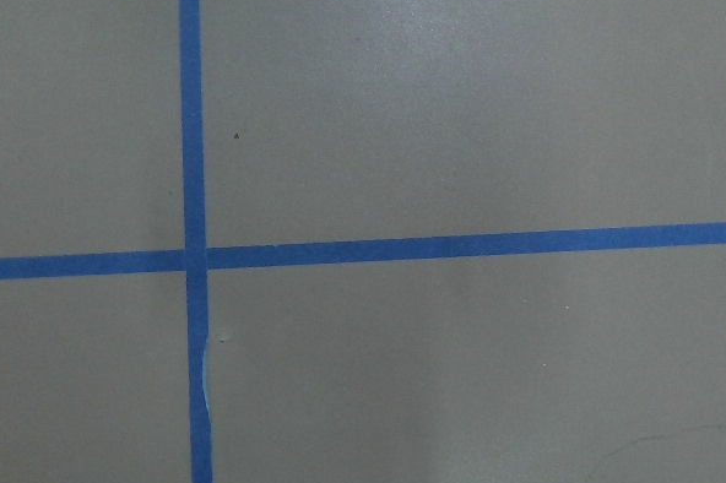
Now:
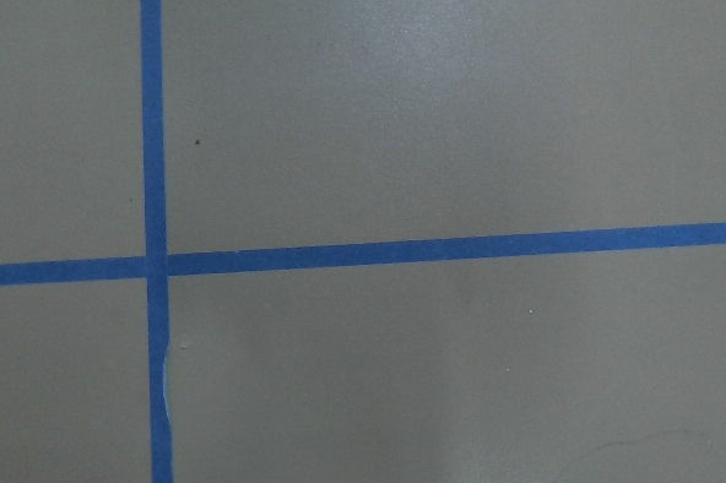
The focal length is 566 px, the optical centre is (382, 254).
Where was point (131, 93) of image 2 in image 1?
[170, 87]
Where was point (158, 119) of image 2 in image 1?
[197, 113]
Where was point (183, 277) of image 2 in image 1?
[222, 271]
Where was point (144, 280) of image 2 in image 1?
[183, 273]
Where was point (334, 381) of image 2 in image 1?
[372, 375]
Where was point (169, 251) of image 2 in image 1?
[208, 245]
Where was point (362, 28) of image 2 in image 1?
[401, 23]
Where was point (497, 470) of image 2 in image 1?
[532, 463]
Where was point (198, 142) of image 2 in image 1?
[237, 136]
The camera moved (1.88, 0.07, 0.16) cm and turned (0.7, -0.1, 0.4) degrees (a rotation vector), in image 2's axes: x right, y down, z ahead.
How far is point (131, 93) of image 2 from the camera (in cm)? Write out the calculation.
Match in image 1: (170, 87)
Lens distortion: small
Without the rotation = (170, 87) rotated by (-0.7, 0.1, -0.4) degrees = (171, 96)
Disparity in x = 171 - 131 = 40 px
Pixels from centre = 171 - 382 = -211 px
Depth = (focal length · move right - pixels from centre · move ahead) / disparity = (566 · 1.88 - (-211) · 0.16) / 40 = (1064.08 - (-33.76)) / 40 = 1097.84 / 40 = 27.4 cm
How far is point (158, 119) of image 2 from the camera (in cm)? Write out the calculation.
Match in image 1: (197, 113)
Lens distortion: small
Without the rotation = (197, 113) rotated by (-0.7, 0.1, -0.4) degrees = (198, 122)
Disparity in x = 198 - 158 = 40 px
Pixels from centre = 198 - 382 = -184 px
Depth = (focal length · move right - pixels from centre · move ahead) / disparity = (566 · 1.88 - (-184) · 0.16) / 40 = (1064.08 - (-29.44)) / 40 = 1093.52 / 40 = 27.3 cm
